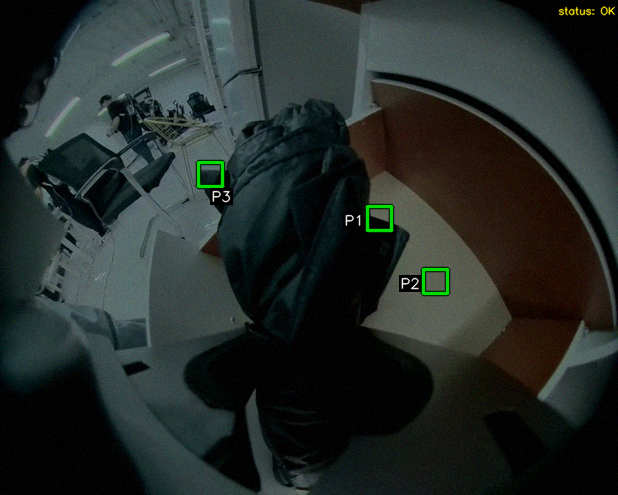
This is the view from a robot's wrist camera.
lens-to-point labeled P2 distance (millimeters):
129
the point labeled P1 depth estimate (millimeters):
174
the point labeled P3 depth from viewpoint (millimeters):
68
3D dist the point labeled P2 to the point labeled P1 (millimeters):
101
